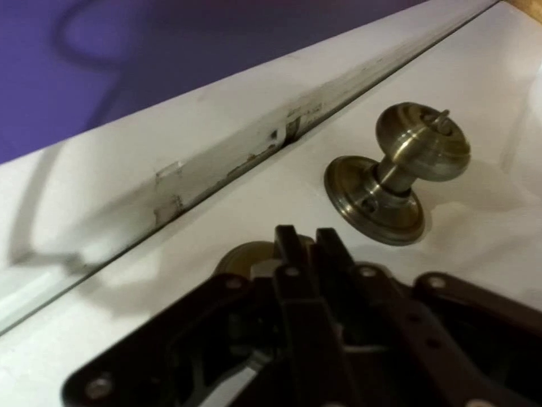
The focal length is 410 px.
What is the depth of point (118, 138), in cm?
18.6
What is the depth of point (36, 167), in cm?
16.0
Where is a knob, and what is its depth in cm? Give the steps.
Location: (420, 137)
Edge pixels: (351, 224), (454, 122)
Apparent span = √((454 − 351)² + (224 − 122)²) = 145 px
Real span ≈ 7.7 cm
Depth = focal length × real span ÷ apparent span = 410 × 7.7 ÷ 145 = 21.8 cm
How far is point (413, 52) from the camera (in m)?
0.46
